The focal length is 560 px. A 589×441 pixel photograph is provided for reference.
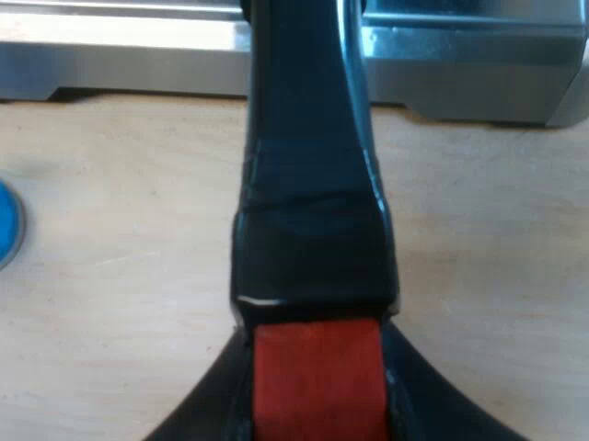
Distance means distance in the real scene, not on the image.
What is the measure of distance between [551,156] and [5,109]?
268mm

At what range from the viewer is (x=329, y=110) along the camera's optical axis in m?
0.10

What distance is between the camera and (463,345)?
0.25 m

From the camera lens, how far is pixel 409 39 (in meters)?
0.23

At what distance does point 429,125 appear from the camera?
0.910 feet

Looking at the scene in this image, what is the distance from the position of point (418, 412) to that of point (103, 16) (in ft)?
0.70

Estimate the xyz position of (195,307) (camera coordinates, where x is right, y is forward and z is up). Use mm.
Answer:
(-49, 259, -35)

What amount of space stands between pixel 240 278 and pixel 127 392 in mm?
189

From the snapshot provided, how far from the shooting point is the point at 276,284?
85 millimetres

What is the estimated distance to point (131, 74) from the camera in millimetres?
243

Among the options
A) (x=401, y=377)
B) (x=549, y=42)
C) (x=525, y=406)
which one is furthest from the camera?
(x=525, y=406)

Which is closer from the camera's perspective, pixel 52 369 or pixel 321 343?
pixel 321 343

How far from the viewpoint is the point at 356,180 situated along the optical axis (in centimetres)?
9.4

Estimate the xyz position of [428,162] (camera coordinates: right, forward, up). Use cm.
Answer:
(6.1, 27.3, 3.3)

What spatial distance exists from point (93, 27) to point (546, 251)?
0.22 m

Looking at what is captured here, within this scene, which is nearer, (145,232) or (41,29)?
(41,29)

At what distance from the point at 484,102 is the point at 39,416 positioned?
0.781 ft

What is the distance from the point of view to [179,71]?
24.0 centimetres

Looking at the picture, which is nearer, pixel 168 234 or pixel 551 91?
pixel 551 91

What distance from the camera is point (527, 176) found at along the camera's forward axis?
271 millimetres

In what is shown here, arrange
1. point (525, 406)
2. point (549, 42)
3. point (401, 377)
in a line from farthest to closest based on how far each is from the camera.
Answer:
point (525, 406)
point (549, 42)
point (401, 377)

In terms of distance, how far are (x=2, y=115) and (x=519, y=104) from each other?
24.5 centimetres

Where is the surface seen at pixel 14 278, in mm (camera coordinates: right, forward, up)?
(-133, 263, -22)
